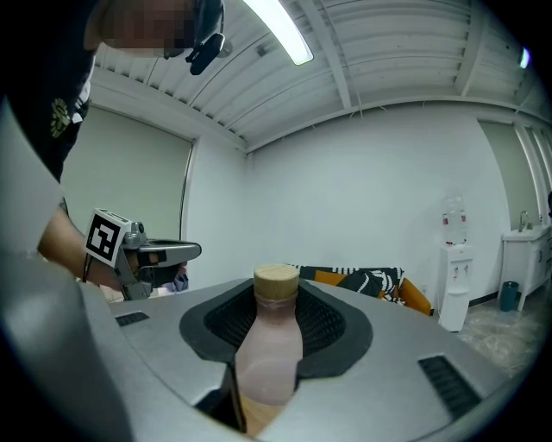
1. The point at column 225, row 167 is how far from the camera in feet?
6.9
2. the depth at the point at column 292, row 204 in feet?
6.3
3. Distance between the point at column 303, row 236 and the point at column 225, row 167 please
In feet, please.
5.6
